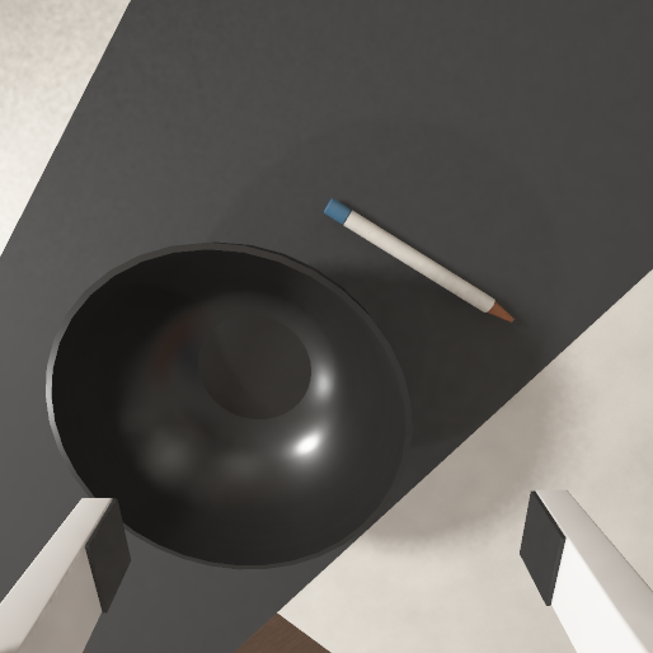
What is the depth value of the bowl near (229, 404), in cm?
about 29.8 cm
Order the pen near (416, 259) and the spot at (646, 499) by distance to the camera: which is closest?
the pen near (416, 259)
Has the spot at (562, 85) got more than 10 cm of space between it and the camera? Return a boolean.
true
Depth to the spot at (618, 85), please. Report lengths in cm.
about 22.8 cm
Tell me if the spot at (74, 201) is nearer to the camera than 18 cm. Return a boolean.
false
